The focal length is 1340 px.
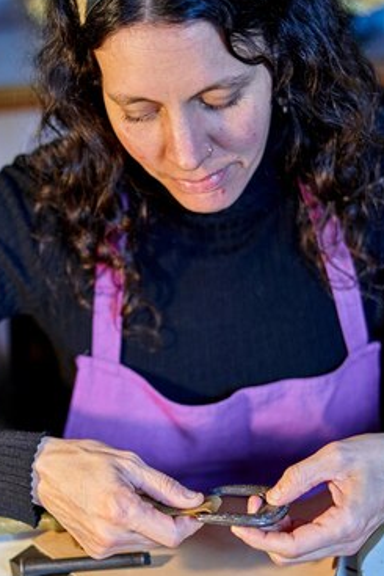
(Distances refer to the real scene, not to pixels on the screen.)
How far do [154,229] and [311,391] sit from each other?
0.29 meters

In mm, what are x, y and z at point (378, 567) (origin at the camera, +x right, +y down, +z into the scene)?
(199, 298, 1428)

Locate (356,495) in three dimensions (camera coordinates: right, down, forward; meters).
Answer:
(0.17, 0.21, 1.36)

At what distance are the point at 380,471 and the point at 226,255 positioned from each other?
436mm

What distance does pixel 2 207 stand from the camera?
5.72 ft

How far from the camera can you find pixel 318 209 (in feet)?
5.58

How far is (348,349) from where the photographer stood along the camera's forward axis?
1.74m

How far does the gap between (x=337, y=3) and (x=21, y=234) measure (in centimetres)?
49

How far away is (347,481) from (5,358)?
7.41 ft

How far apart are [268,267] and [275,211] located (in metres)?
0.07

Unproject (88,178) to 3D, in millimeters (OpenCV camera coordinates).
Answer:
(-130, -137, 1679)

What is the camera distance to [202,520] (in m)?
1.34

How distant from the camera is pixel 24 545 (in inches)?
58.9

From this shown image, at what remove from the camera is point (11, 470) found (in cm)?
148

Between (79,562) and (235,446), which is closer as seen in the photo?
(79,562)

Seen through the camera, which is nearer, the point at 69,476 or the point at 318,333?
the point at 69,476

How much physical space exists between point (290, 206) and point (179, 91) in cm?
36

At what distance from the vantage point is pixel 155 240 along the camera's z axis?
1.73 metres

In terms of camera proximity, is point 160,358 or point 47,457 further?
point 160,358

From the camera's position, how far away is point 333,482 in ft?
4.52

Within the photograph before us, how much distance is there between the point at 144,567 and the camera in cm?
144
